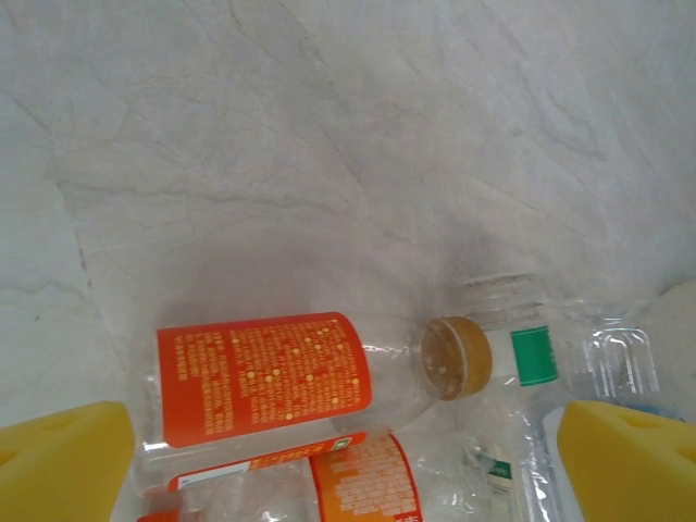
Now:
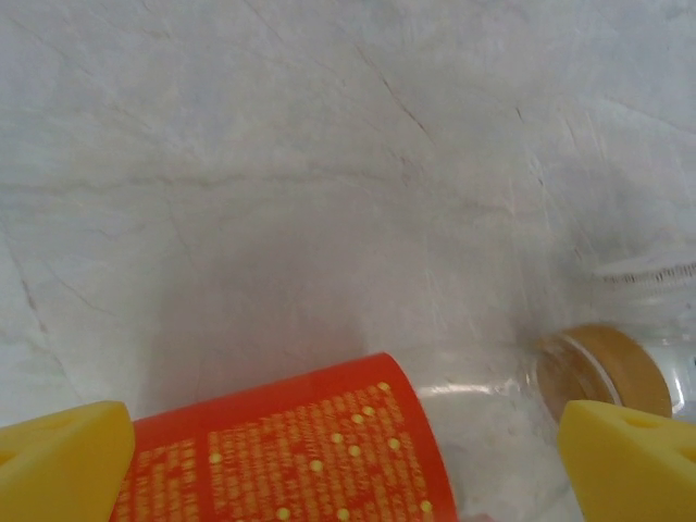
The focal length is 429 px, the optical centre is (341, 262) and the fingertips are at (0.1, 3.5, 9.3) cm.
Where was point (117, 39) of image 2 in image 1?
[167, 99]
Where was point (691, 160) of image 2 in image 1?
[526, 223]
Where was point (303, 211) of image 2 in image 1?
[279, 225]
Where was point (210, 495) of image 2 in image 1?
[234, 357]
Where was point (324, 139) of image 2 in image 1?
[296, 181]
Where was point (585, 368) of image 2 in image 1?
[451, 339]
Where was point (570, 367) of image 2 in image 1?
[443, 337]
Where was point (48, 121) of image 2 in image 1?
[113, 145]
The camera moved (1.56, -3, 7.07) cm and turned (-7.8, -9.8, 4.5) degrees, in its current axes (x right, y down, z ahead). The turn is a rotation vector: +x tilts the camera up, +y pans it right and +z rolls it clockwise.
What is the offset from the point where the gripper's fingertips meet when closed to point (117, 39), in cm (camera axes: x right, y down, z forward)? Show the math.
Match in image 1: (167, 99)
Lens distortion: small
With the camera's turn undone = (167, 99) rotated by (7.8, 9.8, -4.5) degrees = (226, 51)
Shift in x = 226 - 117 = 109 px
Pixels from centre = 226 - 341 = -115 px
Depth = (focal length * move right - pixels from centre * move ahead) / shift = (429 * 1.56 - (-115) * 7.07) / 109 = (669.24 - (-813.05)) / 109 = 1482.29 / 109 = 13.6 cm
Right of the camera ≈ -7.2 cm
Down from the camera ≈ -7.2 cm
Offset = (right, down, depth) - fingertips = (-7.2, -7.2, 13.6) - (0.1, 3.5, 9.3) = (-7.3, -10.7, 4.3) cm
Between the fingers? no
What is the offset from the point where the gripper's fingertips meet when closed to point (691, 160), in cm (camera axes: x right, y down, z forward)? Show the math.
Match in image 1: (526, 223)
Lens distortion: small
With the camera's turn undone = (526, 223) rotated by (7.8, 9.8, -4.5) degrees = (621, 137)
Shift in x = 621 - 691 = -70 px
Pixels from centre = 621 - 341 = 280 px
Depth = (focal length * move right - pixels from centre * move ahead) / shift = (429 * 1.56 - 280 * 7.07) / (-70) = (669.24 - 1979.6) / (-70) = -1310.36 / (-70) = 18.7 cm
Right of the camera ≈ 15.5 cm
Down from the camera ≈ -4.5 cm
Offset = (right, down, depth) - fingertips = (15.5, -4.5, 18.7) - (0.1, 3.5, 9.3) = (15.4, -8.0, 9.4) cm
Between the fingers? no
